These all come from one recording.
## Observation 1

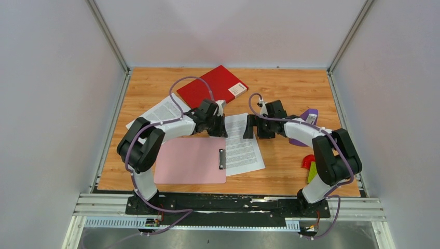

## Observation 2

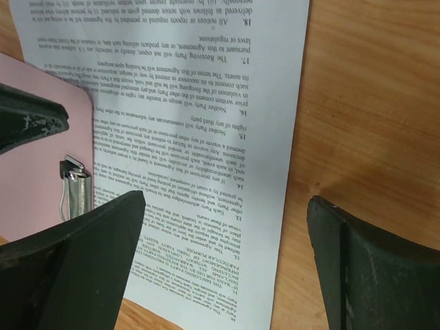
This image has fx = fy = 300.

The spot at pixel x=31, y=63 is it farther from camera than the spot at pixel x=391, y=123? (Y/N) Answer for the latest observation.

Y.

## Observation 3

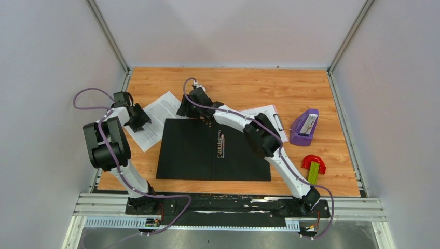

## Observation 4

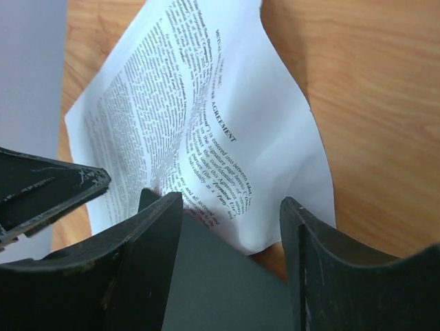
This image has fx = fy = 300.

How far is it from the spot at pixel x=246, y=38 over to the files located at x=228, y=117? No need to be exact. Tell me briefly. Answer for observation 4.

Close to 0.04 meters.

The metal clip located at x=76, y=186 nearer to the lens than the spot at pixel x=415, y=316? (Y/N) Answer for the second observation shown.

N.

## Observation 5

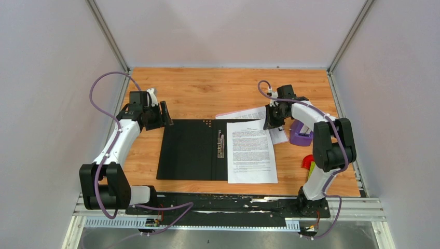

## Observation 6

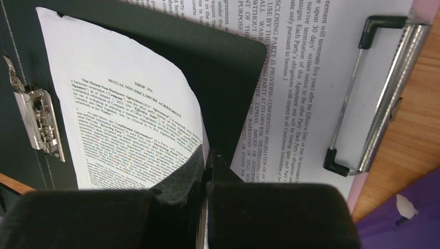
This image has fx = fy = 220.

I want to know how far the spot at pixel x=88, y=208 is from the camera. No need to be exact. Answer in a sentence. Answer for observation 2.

The depth is 0.25 meters.

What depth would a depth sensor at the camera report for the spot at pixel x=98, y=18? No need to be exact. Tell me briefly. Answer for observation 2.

0.18 meters from the camera.

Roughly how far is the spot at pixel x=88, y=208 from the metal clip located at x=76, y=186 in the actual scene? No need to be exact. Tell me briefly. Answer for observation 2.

Roughly 0.02 meters.

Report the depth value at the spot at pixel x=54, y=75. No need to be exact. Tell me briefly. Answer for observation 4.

Somewhere near 0.40 meters.

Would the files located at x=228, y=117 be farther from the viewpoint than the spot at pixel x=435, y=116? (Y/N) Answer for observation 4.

Y.

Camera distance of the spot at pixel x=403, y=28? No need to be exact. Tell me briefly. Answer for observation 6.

About 0.11 meters.

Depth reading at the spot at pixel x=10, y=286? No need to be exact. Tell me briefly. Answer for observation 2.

Approximately 0.06 meters.

